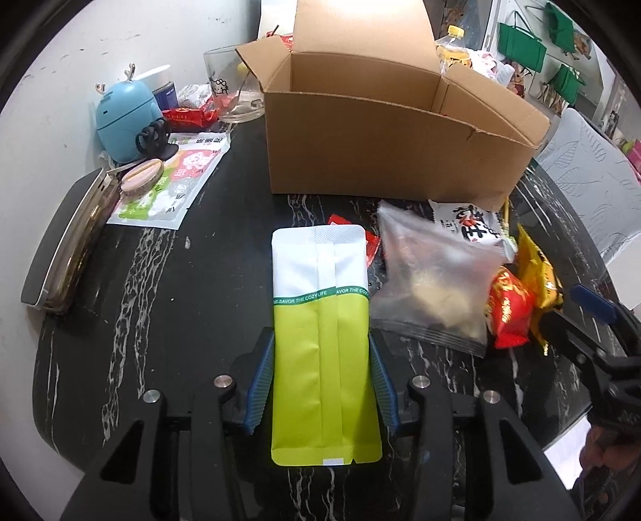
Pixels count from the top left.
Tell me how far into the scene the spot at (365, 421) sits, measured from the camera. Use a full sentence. The range from the camera to the spot at (365, 421) is 3.9 in.
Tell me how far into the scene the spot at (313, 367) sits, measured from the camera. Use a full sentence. The range from the camera to the spot at (313, 367) is 4.2 in.
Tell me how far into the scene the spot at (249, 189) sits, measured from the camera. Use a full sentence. The range from the camera to the spot at (249, 189) is 7.7 in.
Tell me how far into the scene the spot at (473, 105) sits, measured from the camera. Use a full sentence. The range from the camera to the spot at (473, 105) is 8.3 in.
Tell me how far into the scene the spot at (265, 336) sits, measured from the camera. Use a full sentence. The range from the camera to the spot at (265, 336) is 4.3 in.
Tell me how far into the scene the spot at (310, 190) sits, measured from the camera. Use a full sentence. The range from the camera to the spot at (310, 190) is 7.5 in.
